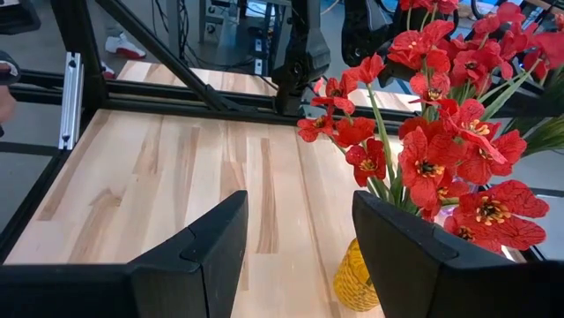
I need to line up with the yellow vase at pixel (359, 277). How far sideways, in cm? Best guess: 7.9 centimeters right.
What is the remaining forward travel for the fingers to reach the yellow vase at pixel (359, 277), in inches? About 6.1 inches along the axis.
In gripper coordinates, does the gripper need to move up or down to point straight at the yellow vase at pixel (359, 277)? The gripper should go down.
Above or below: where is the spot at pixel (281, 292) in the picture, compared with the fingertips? In the picture, the spot at pixel (281, 292) is below the fingertips.
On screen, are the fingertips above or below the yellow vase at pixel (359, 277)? The fingertips appear above the yellow vase at pixel (359, 277) in the photo.
